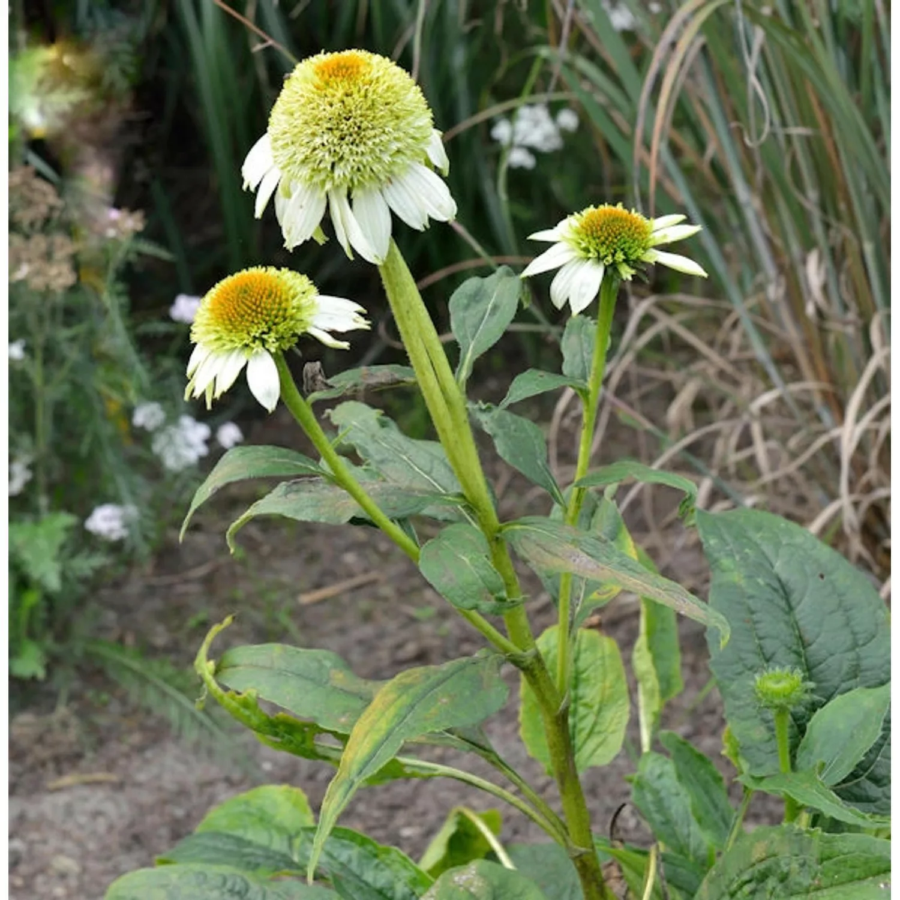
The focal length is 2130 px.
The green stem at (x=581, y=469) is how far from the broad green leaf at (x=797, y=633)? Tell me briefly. Best guess: 142mm.
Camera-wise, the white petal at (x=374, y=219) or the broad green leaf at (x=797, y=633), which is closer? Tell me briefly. Going with the white petal.
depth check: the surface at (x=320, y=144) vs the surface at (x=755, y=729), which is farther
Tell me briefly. The surface at (x=755, y=729).
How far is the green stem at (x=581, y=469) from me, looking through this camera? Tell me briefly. The depth is 702mm.
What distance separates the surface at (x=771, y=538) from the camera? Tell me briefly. Depth: 809mm.
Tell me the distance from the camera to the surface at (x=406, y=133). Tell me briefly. That's 621mm.
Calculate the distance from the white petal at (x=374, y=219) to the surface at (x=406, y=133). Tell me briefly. Looks like 27mm.
